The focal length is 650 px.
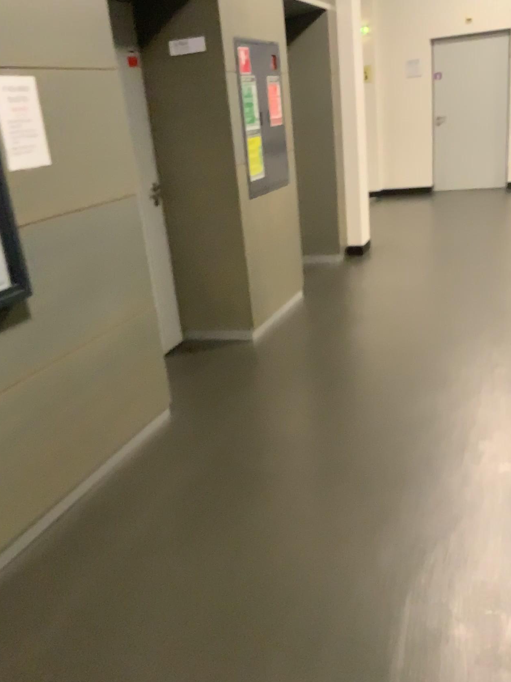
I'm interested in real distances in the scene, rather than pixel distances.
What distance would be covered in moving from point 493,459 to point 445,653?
3.41 ft

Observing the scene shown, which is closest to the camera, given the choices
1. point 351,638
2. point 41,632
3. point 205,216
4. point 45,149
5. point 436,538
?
point 351,638

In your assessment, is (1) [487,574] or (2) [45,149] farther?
(2) [45,149]

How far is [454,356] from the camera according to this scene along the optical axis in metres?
3.59

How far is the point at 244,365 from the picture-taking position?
3.82 m

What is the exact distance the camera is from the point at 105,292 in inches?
108

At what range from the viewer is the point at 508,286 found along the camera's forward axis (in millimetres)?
4686

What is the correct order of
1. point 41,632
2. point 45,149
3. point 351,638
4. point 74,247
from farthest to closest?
point 74,247
point 45,149
point 41,632
point 351,638

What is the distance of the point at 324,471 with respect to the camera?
263 centimetres

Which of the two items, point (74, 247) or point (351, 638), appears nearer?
point (351, 638)

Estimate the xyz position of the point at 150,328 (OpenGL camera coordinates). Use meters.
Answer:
(-0.48, 0.06, -3.03)

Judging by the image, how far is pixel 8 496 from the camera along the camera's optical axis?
223 cm

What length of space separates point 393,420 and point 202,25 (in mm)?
2373

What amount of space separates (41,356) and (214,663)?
1.22 metres

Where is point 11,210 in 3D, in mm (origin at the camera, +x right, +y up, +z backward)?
(-821, 438, -2206)

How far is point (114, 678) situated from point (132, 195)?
196 cm

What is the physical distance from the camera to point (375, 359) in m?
3.67

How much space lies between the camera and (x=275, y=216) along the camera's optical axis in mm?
4482

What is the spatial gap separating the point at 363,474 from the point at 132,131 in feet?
6.57

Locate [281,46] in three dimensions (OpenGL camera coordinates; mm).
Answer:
(175, 1988, -4434)

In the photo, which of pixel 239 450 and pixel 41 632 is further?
pixel 239 450

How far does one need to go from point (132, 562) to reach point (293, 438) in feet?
3.23

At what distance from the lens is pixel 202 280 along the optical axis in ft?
13.6
